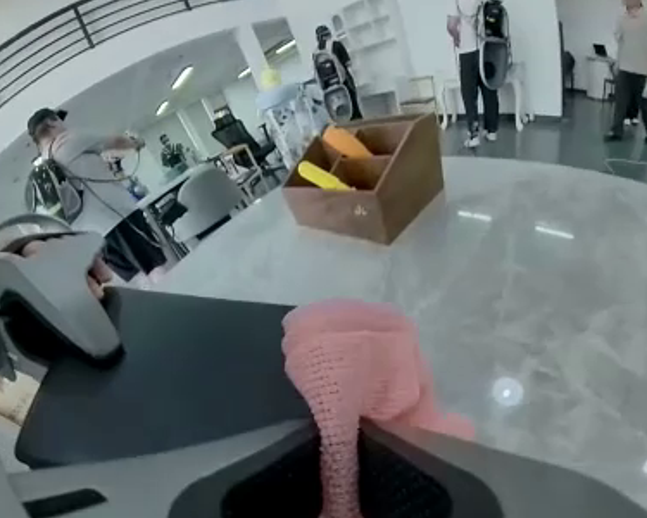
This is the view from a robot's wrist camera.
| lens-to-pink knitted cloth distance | 98 millimeters. |
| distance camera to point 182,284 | 450 millimeters. |
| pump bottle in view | N. |
